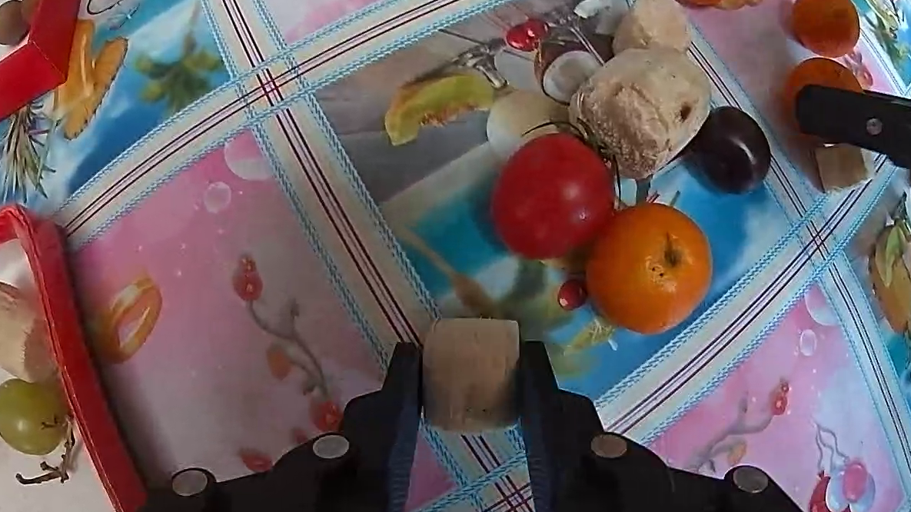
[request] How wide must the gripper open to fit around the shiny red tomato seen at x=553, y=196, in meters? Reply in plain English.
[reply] The span of the shiny red tomato seen at x=553, y=196 from edge to edge is 0.033m.
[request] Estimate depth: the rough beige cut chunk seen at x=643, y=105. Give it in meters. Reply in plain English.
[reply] The distance between the lens and the rough beige cut chunk seen at x=643, y=105 is 0.116m.
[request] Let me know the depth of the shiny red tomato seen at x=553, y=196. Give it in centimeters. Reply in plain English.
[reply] The distance from the camera to the shiny red tomato seen at x=553, y=196 is 11.6cm.
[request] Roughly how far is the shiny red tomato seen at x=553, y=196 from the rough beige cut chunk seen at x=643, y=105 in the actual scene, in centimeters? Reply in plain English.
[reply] The Euclidean distance from the shiny red tomato seen at x=553, y=196 to the rough beige cut chunk seen at x=643, y=105 measures 3.5cm.
